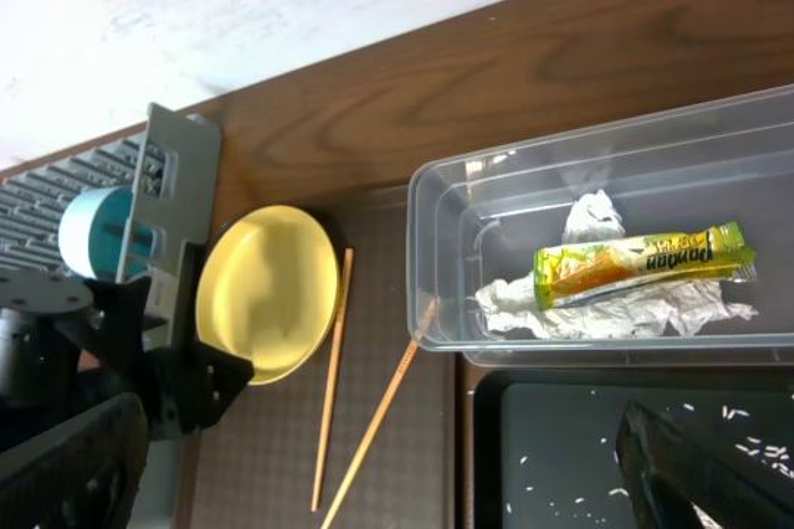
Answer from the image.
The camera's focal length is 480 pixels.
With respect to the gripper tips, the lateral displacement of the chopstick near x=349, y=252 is 2.9 cm left.
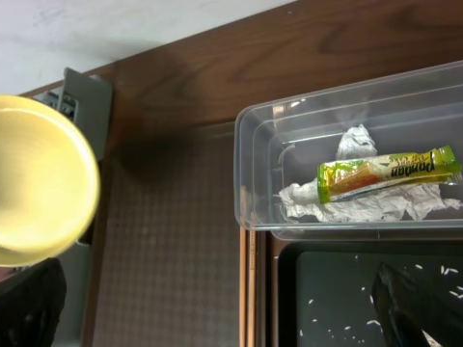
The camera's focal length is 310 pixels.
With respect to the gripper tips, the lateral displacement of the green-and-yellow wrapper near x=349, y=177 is 14.1 cm right.
